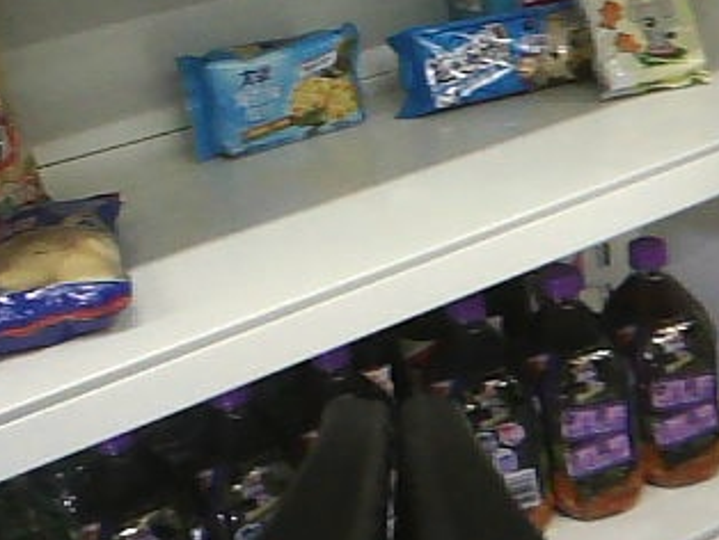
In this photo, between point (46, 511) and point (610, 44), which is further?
point (610, 44)

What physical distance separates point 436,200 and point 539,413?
0.676 ft

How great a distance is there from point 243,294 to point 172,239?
12.7cm

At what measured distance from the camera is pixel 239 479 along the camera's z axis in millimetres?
807

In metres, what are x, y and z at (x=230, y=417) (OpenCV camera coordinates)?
(-0.092, 0.105, 0.821)

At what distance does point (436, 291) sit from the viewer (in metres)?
0.696

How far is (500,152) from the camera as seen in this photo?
33.50 inches

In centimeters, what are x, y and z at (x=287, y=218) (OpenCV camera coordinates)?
(-5.0, -3.6, 79.4)

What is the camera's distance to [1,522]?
80.3 cm

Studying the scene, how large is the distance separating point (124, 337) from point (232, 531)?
0.206 meters

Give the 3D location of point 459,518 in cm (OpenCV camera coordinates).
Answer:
(0.8, 2.0, 9.2)

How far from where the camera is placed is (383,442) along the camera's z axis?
0.346ft

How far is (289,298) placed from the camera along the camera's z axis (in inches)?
26.20

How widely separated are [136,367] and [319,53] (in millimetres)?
383

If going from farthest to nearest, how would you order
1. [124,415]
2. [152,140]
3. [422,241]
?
[152,140]
[422,241]
[124,415]

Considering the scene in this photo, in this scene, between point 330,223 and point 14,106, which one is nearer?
point 330,223

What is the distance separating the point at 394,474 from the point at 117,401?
1.766 feet

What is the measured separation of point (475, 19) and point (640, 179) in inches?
10.34

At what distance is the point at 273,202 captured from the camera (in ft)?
2.712

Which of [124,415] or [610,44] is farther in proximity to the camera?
[610,44]

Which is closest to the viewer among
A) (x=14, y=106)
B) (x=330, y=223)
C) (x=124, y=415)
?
(x=124, y=415)

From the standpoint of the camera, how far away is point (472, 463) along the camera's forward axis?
0.102 meters

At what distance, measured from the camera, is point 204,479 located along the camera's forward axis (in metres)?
0.808
